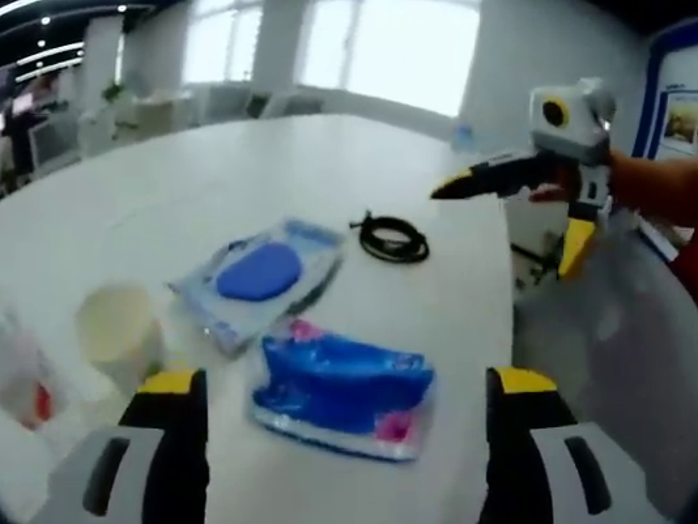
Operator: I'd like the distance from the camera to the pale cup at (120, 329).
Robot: It's about 12 centimetres away.
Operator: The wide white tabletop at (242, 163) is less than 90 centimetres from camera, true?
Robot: yes
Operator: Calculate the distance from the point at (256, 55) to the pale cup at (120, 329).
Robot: About 352 centimetres.
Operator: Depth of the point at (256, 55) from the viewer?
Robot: That's 246 centimetres.
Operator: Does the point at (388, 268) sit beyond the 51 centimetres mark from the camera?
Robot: no
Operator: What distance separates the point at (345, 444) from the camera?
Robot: The camera is 17 centimetres from the point at (345, 444).
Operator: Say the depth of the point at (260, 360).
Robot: Roughly 22 centimetres.
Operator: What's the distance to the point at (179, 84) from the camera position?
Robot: 312 centimetres, roughly.
